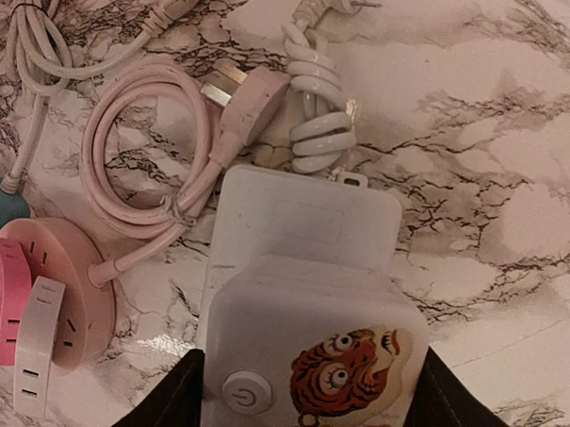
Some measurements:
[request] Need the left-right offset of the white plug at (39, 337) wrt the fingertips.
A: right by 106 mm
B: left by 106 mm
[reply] B: left by 106 mm
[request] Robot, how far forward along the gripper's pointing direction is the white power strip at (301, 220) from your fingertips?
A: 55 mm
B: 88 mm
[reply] A: 55 mm
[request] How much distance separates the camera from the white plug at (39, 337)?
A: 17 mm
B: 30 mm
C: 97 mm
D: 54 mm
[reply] C: 97 mm
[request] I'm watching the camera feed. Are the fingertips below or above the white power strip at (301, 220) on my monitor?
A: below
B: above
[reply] A: below
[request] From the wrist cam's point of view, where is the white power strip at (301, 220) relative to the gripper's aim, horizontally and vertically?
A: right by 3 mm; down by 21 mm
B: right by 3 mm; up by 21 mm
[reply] B: right by 3 mm; up by 21 mm
